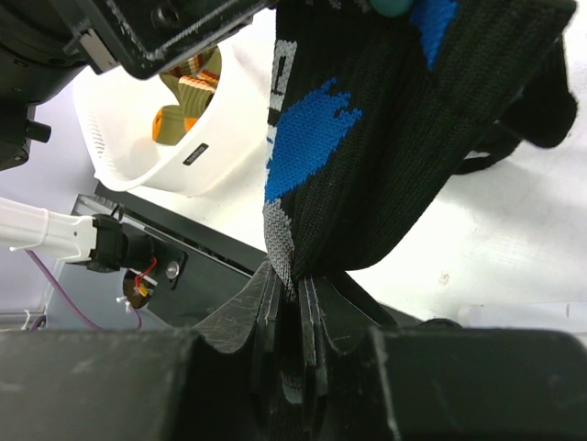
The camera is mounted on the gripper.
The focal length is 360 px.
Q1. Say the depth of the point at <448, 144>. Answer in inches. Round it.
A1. 4 in

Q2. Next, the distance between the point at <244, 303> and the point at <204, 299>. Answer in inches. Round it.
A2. 21 in

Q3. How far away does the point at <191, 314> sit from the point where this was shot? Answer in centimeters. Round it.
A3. 61 cm

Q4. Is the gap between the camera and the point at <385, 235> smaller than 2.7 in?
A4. no

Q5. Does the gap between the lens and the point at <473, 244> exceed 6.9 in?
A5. yes

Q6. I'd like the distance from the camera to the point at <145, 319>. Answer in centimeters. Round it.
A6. 66 cm

